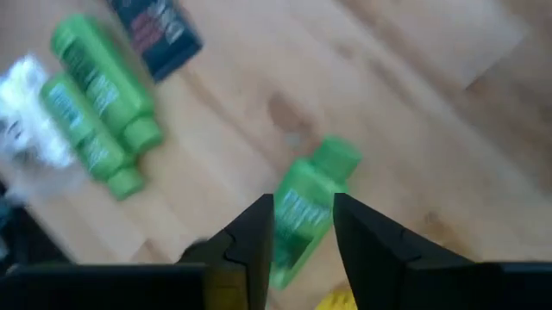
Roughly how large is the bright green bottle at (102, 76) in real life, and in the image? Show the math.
Physical size ≈ 9.9 cm
Edges: (63, 21), (153, 146)
Size in the image = √((153 − 63)² + (146 − 21)²) = 154 px
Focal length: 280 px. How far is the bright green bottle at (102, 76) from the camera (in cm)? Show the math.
Distance from the camera = focal length × physical size ÷ size in the image = 280 × 9.9 ÷ 154 = 18.0 cm
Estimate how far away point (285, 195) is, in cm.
15.3
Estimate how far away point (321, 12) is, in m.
0.152
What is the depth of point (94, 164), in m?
0.197
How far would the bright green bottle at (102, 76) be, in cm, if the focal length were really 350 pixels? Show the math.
Distance from the camera = focal length × physical size ÷ size in the image = 350 × 9.9 ÷ 154 = 22.5 cm
